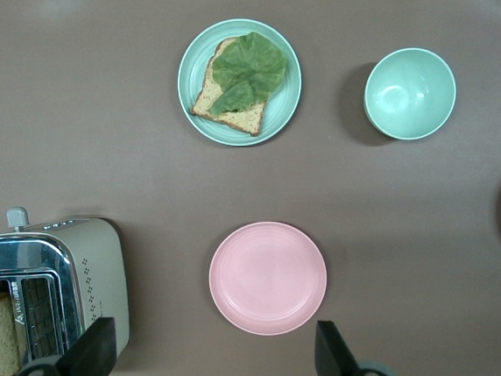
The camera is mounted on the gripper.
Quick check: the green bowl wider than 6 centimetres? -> Yes.
